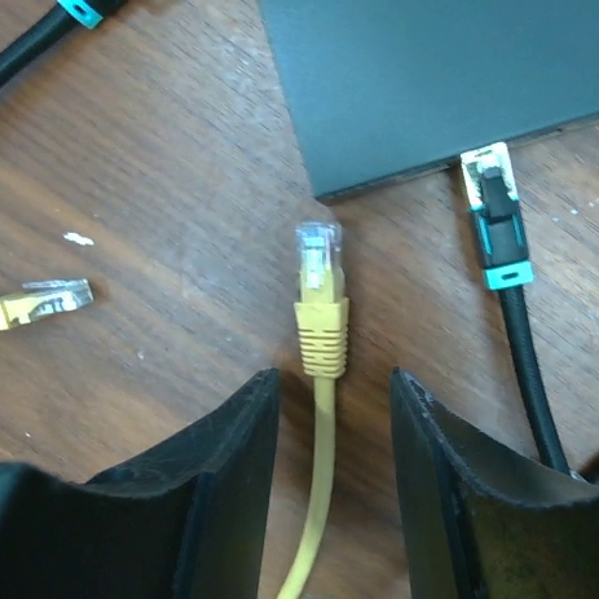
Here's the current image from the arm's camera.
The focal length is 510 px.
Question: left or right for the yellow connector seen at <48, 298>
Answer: left

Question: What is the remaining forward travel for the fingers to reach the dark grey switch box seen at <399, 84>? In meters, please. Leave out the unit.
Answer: 0.034

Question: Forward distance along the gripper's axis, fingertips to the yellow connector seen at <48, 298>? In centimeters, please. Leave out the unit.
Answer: 2.0

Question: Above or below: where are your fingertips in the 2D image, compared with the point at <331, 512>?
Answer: above

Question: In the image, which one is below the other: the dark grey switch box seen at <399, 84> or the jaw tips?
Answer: the jaw tips

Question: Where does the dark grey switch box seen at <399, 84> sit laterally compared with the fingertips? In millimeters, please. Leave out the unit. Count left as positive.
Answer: -16

